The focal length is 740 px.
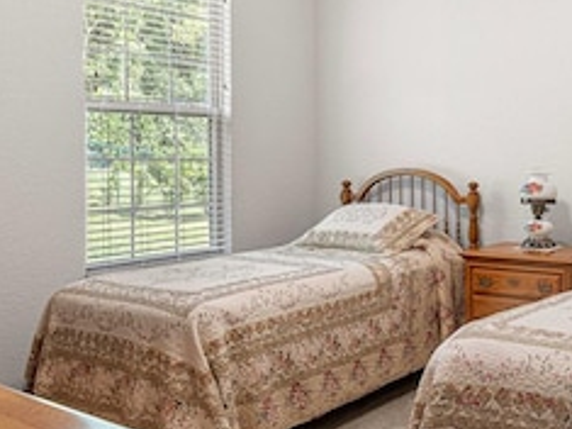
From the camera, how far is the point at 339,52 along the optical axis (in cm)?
471

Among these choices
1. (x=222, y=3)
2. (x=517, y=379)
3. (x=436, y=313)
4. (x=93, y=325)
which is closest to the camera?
(x=517, y=379)

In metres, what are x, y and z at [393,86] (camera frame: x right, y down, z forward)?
(0.64, -0.77, 4.43)

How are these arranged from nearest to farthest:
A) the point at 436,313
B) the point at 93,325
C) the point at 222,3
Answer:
the point at 93,325 < the point at 436,313 < the point at 222,3

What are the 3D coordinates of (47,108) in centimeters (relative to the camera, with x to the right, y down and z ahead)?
(-105, -51, 379)

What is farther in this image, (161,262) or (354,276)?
(161,262)

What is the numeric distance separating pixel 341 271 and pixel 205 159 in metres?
1.44

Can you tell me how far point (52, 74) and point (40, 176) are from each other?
0.48 m

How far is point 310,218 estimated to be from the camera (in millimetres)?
4909

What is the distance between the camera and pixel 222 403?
2.68m

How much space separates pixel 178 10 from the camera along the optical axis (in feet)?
13.9

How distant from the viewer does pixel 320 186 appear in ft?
16.1

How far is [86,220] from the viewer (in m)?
3.98

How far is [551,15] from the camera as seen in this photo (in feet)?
11.8

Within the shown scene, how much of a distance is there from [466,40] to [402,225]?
111 cm

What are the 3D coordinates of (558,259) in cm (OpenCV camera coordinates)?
(122, 21, 320)

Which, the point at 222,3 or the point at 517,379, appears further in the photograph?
the point at 222,3

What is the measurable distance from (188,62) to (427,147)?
1410mm

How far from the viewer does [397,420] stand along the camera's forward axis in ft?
10.9

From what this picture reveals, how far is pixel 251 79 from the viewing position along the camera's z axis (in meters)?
4.56

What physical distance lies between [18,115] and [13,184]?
0.30 metres

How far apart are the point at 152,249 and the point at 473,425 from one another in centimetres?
270
